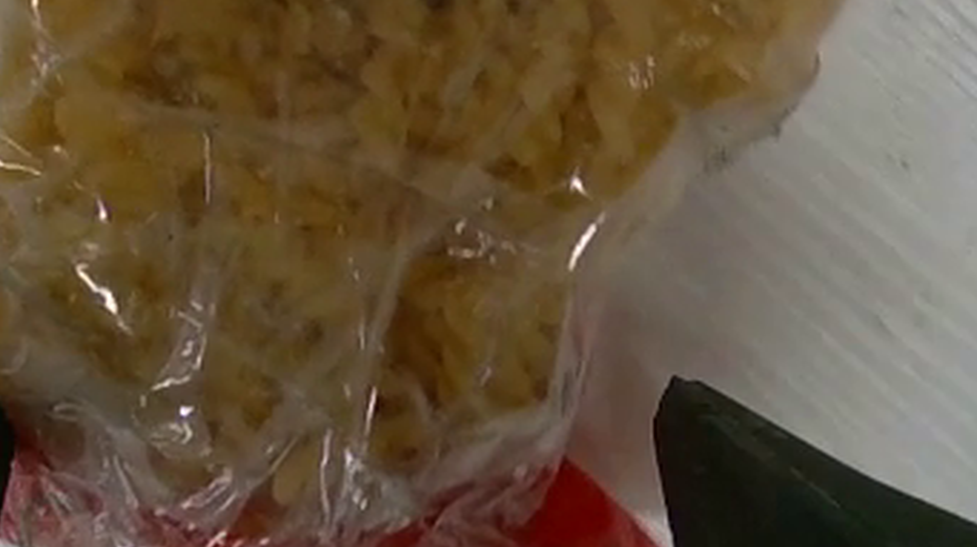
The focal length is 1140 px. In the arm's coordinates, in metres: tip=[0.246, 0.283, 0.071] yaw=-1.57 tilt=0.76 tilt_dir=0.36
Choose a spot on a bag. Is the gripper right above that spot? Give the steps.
Bag: pixel (342, 207)
Spot straight below the gripper: (330, 412)
Error right in the image ≈ 0.009 m
Error up in the image ≈ 0.029 m
Image right, in the arm's axes = (cos(yaw), sin(yaw)) = (cos(-1.57), sin(-1.57)) = (0.001, -1.000)
Image up, in the arm's axes = (-sin(yaw), cos(yaw)) = (1.000, 0.001)
Move = error right × image right + error up × image up = 0.009 × (0.001, -1.000) + 0.029 × (1.000, 0.001) = (0.029, -0.009) m
New position = tip + move = (0.246, 0.283) + (0.029, -0.009) = (0.275, 0.274) m
Distance to move = √(0.029² + (-0.009)²) = 0.030 m
Lined up (within 0.02 m)? 0.030 ≥ 0.02, so no
